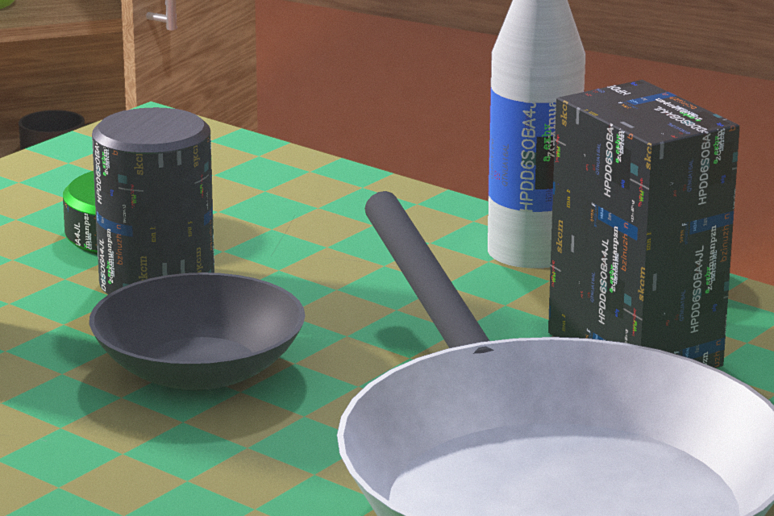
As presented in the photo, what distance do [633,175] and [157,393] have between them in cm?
30.4

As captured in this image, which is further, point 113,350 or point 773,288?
point 773,288

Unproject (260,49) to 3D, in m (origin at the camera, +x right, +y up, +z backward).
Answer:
(-0.224, 0.367, -4.164)

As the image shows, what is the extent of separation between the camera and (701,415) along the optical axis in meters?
1.31

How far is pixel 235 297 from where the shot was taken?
4.761ft

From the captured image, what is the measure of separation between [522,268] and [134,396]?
0.30m

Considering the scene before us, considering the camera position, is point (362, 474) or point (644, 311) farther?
point (644, 311)

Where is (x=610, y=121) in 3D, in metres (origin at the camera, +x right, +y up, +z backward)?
(0.129, 0.079, -1.360)

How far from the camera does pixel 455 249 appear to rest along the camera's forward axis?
1579 millimetres

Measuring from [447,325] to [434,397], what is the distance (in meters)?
0.06

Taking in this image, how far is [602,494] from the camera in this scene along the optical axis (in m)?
1.27

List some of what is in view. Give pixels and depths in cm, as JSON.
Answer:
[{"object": "can", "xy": [152, 195], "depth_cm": 145.7}, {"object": "box", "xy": [642, 221], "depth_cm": 134.7}]

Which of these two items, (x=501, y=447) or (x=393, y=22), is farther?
(x=393, y=22)

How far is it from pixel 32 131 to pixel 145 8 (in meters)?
0.32

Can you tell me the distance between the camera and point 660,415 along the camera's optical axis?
4.346 feet

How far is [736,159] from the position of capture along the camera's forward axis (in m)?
1.36

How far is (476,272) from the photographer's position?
5.064ft

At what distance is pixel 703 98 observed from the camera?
3939 millimetres
